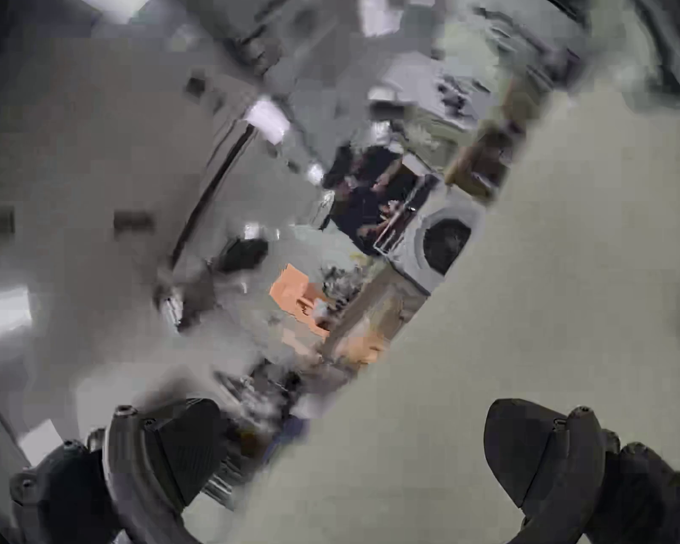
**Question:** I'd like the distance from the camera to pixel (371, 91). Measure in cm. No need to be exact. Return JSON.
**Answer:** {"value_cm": 627}

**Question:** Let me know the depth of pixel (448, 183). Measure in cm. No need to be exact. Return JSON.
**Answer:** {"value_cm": 133}

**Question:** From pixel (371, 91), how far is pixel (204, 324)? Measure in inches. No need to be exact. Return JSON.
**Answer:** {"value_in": 333}

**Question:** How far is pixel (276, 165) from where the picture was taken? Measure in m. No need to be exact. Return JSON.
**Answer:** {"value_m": 7.83}

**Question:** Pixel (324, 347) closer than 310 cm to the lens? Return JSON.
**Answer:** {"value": true}

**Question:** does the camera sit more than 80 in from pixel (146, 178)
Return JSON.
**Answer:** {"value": true}

